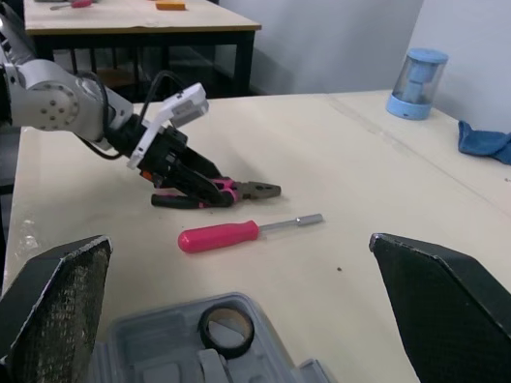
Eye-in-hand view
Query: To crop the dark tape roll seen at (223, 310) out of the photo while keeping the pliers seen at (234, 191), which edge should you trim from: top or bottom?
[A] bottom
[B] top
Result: [A] bottom
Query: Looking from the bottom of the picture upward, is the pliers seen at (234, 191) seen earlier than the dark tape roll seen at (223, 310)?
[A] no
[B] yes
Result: [A] no
